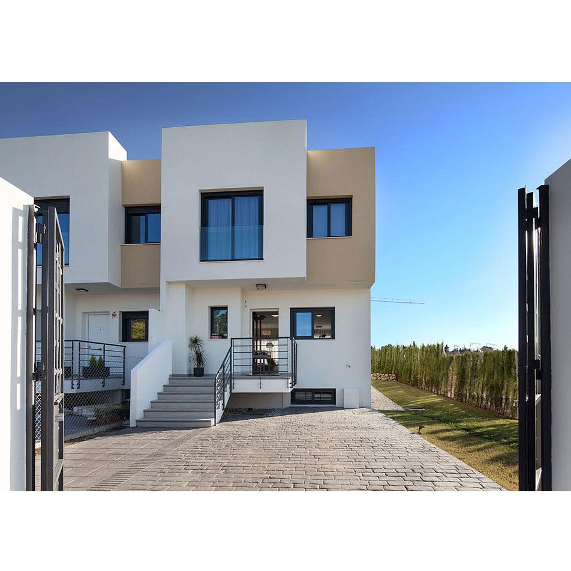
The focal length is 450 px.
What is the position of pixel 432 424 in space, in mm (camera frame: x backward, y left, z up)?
(-10657, -3463, -3277)

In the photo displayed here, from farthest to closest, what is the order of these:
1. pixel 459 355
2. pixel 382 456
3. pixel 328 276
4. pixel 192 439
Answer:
pixel 459 355, pixel 328 276, pixel 192 439, pixel 382 456

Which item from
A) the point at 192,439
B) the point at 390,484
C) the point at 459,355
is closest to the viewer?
the point at 390,484

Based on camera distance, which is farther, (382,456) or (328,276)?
(328,276)

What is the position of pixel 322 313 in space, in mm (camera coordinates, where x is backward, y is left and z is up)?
(-14343, -1169, -901)

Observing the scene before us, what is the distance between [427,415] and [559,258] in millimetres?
9778

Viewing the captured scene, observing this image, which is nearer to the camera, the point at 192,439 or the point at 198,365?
the point at 192,439

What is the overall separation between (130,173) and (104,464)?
9775 mm

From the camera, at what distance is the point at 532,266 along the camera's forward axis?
371cm

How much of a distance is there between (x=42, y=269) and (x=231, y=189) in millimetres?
9815

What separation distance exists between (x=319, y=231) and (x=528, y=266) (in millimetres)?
10022

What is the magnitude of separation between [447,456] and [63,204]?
1263 centimetres

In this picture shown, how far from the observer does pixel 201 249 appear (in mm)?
13279

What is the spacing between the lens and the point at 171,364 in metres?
13.1

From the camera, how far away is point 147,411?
36.4 feet

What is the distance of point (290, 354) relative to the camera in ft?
45.1

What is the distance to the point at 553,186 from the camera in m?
3.56

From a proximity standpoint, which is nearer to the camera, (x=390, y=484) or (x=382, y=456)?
(x=390, y=484)

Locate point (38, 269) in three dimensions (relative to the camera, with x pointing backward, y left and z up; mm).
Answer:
(-13435, 7252, 486)

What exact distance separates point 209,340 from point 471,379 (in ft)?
28.2

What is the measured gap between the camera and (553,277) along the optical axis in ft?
11.7

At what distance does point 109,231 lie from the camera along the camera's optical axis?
13.6m

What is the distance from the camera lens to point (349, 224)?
43.9 feet
